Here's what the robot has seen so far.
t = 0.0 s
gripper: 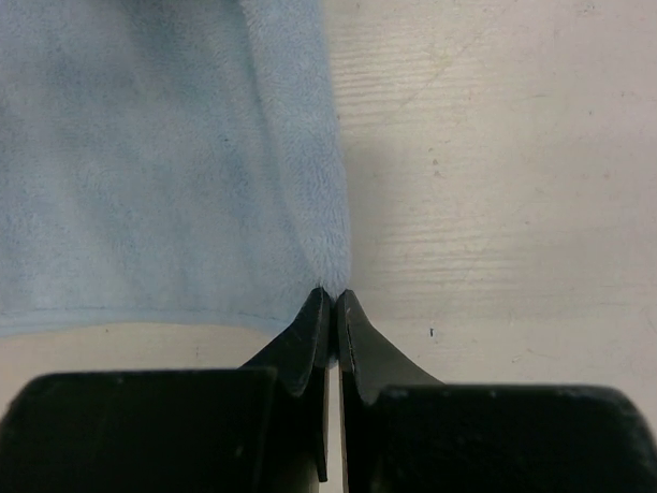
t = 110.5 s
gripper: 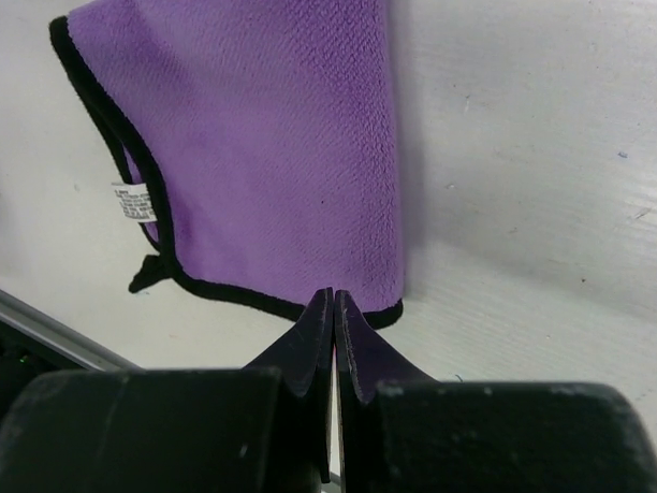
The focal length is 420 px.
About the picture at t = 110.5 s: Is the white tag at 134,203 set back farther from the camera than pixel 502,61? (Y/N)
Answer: Y.
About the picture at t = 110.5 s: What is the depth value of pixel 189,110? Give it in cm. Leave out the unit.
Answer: 18.2
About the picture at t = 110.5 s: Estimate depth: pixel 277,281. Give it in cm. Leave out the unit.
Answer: 21.1
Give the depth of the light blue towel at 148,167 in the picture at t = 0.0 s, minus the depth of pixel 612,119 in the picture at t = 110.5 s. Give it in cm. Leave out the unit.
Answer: 4.3
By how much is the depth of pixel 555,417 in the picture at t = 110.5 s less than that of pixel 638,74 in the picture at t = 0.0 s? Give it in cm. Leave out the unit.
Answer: 13.6
